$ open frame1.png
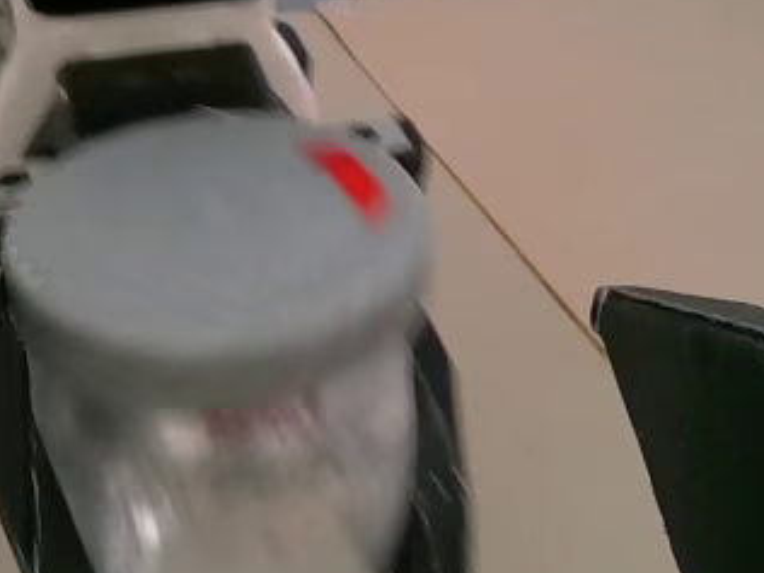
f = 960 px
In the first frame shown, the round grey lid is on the left.
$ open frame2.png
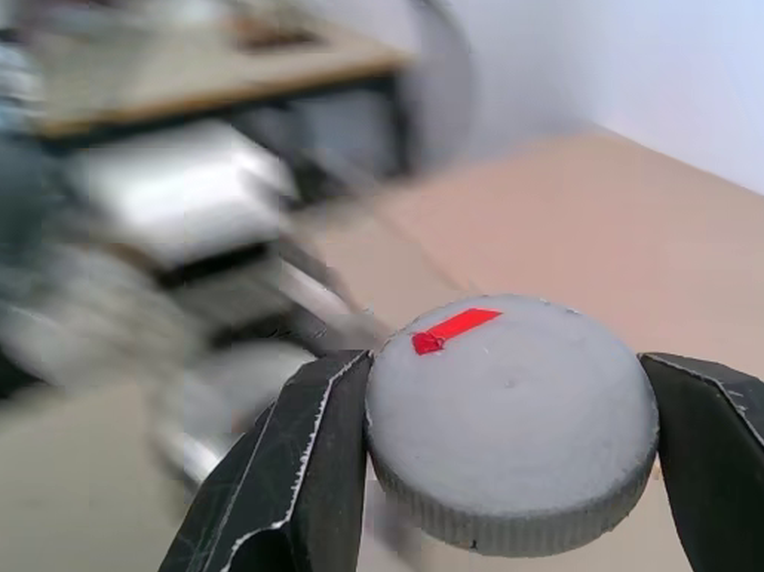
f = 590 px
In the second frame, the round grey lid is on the right.
